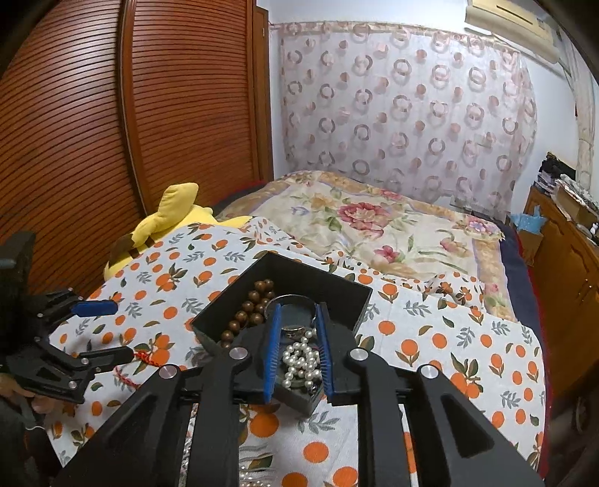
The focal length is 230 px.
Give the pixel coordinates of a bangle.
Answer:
[292,307]

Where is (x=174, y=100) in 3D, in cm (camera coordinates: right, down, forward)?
(-48.5, -59.7, 66.2)

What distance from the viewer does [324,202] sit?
1.14 m

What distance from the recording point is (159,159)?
71.8cm

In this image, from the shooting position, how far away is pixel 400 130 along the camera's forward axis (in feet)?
5.10

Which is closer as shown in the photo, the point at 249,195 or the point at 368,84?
the point at 249,195

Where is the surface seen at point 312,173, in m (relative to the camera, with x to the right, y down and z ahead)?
(0.087, -0.483, 1.345)

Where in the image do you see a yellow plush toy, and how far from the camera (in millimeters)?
[165,220], 543 millimeters

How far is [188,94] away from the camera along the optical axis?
705mm

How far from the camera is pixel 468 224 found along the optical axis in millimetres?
975

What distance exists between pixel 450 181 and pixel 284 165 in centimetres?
160.4

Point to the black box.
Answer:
(330,289)

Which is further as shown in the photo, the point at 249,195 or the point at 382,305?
the point at 249,195

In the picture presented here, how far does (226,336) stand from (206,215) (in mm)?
523

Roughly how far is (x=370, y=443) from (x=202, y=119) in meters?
1.10

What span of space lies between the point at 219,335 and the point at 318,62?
216.7cm

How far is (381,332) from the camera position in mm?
238

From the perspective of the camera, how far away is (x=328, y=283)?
0.24 metres

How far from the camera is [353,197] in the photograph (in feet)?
3.96

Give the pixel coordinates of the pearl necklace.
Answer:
[300, 363]

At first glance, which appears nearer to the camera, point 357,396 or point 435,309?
point 357,396
